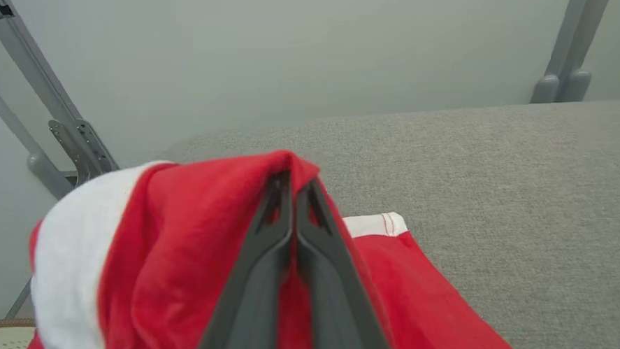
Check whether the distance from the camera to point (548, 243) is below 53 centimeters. Yes.
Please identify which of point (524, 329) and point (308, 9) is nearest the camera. Point (524, 329).
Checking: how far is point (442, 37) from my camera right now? ~54.9 centimeters.
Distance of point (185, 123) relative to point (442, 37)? ~45.3 centimeters.
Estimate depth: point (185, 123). ~59.7 centimeters.
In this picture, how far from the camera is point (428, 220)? ~24.6 centimeters.
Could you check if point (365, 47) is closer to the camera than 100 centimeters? Yes.
